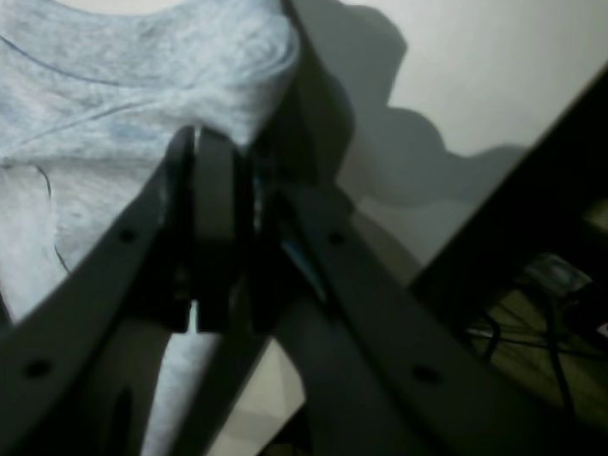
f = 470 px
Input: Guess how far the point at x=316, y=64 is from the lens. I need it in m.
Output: ~0.122 meters
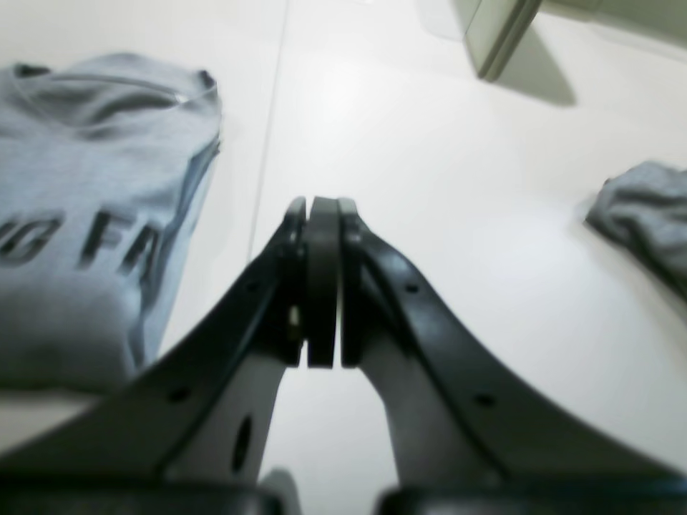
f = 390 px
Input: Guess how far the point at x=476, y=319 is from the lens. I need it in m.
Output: ~0.250 meters
